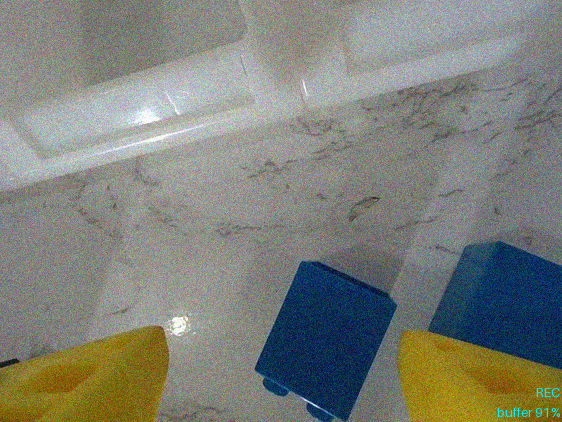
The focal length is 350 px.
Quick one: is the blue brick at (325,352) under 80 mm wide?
Yes.

